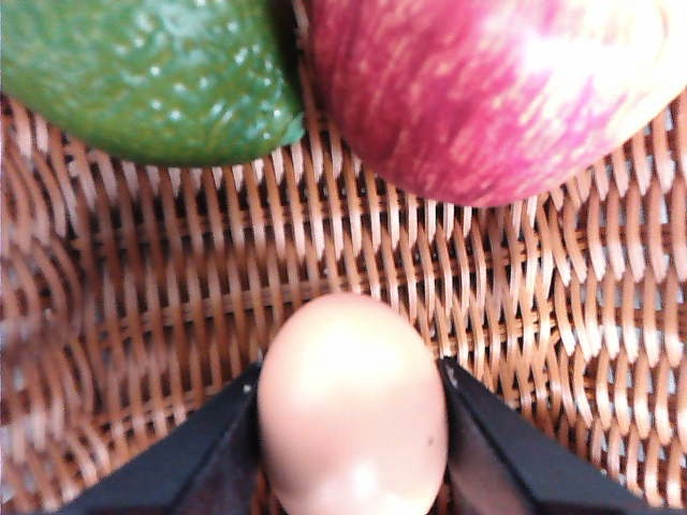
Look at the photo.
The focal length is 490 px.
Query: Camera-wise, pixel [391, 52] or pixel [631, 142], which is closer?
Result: pixel [391, 52]
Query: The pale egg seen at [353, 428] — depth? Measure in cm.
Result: 9.2
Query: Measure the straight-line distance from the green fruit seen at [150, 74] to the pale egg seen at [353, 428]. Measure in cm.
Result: 7.1
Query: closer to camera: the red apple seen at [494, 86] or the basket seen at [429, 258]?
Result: red apple
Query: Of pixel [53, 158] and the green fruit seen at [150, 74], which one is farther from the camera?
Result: pixel [53, 158]
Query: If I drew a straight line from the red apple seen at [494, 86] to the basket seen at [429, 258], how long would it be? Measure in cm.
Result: 7.4
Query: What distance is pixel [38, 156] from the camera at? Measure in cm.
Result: 11.6
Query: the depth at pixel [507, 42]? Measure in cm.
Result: 6.5
